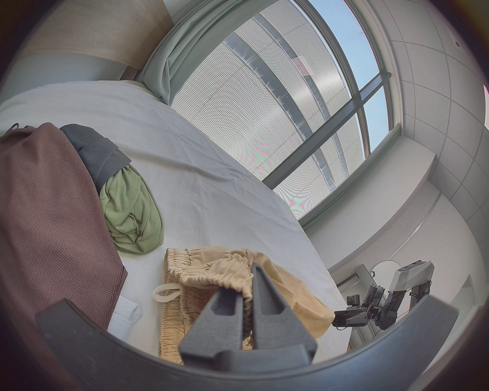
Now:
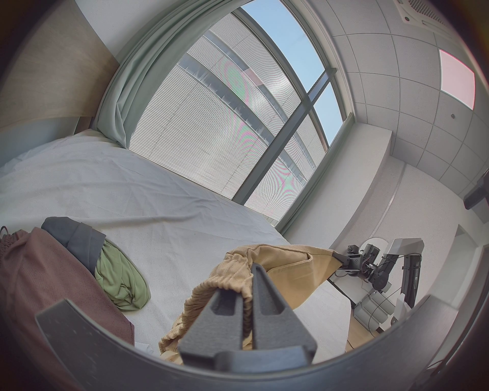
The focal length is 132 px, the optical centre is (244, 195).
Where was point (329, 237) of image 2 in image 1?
[347, 247]
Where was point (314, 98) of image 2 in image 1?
[365, 99]
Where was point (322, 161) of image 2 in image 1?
[358, 168]
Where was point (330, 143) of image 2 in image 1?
[372, 150]
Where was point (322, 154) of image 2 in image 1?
[359, 162]
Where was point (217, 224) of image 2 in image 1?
[248, 196]
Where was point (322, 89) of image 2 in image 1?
[374, 92]
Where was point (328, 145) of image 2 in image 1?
[370, 151]
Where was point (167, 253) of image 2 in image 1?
[194, 203]
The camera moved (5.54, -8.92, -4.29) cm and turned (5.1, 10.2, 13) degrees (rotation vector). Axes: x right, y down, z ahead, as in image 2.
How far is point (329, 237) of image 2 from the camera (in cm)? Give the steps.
In image 1: (347, 247)
Lens distortion: too large to triangulate
Estimated depth: about 175.9 cm
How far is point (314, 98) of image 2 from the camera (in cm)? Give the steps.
In image 1: (365, 99)
Lens distortion: too large to triangulate
Estimated depth: about 140.2 cm
